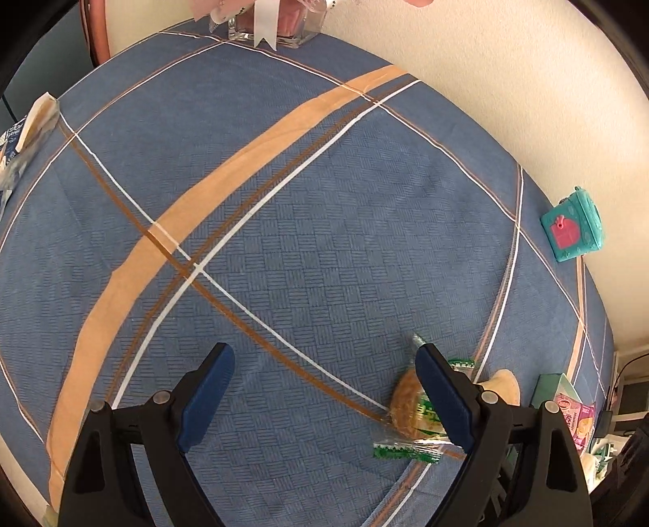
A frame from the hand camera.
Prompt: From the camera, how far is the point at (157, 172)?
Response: Around 0.13 m.

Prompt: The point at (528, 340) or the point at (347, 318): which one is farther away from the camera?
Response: The point at (528, 340) is deeper.

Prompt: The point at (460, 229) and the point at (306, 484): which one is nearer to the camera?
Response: The nearer one is the point at (306, 484).

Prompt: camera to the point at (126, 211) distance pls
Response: Depth: 0.12 m.

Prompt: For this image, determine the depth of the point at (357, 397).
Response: Depth: 0.13 m.

